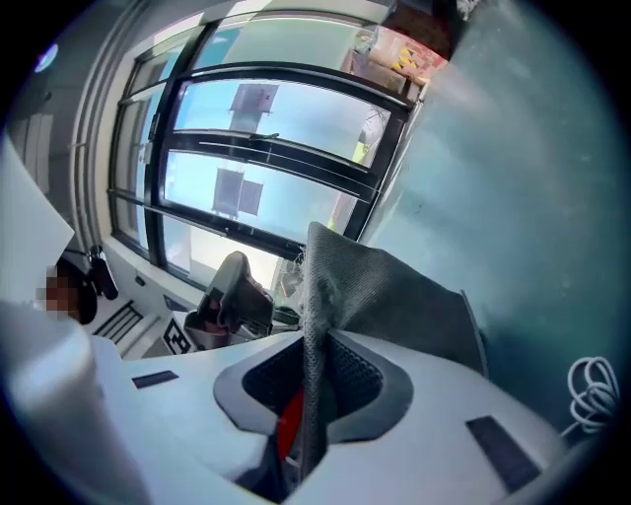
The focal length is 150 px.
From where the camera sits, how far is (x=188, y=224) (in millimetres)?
1433

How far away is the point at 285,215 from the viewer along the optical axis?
133.7cm

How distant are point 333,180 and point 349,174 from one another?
14.7 cm

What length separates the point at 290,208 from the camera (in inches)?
51.55

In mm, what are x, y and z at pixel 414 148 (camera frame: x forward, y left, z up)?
(747, -648, 705)

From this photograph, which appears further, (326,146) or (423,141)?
(326,146)

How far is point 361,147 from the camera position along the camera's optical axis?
3.474 feet

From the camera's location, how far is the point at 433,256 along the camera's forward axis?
0.459 meters

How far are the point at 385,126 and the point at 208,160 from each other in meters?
1.666

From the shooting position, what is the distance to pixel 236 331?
0.645 ft

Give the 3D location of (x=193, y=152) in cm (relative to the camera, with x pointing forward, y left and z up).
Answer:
(108.3, 125.2, 105.9)

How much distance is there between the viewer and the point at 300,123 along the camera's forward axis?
3.287 feet

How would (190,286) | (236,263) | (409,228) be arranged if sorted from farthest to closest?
(190,286)
(409,228)
(236,263)

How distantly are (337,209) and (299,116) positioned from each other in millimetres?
880

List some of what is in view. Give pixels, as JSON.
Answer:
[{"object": "dust bag", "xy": [394, 297]}]

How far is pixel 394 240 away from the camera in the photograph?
2.496ft

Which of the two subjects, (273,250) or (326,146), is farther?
(273,250)

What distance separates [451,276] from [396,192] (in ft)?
2.358
